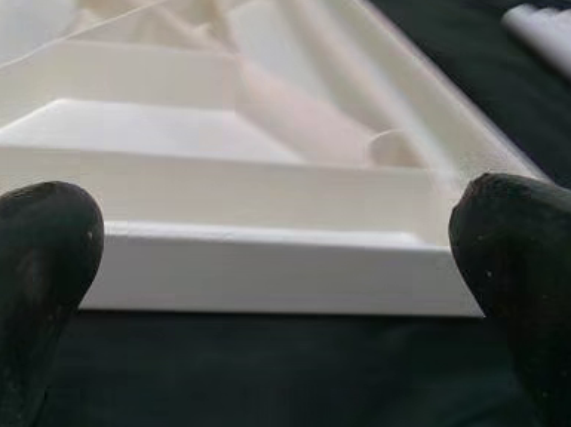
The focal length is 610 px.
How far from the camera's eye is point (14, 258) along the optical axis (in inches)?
2.75

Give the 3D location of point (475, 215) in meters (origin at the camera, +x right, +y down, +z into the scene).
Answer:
(0.030, 0.000, 0.098)

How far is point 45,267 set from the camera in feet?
0.251

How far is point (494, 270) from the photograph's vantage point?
9.2cm

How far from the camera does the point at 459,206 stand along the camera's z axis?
4.09 inches

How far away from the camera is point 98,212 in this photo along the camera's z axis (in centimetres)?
10.0

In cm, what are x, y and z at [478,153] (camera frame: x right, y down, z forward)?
(7.1, -2.3, 22.8)

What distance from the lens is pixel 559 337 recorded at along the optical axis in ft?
0.251

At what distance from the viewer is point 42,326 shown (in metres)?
0.076

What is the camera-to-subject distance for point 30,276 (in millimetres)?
72

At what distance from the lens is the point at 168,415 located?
0.553 ft
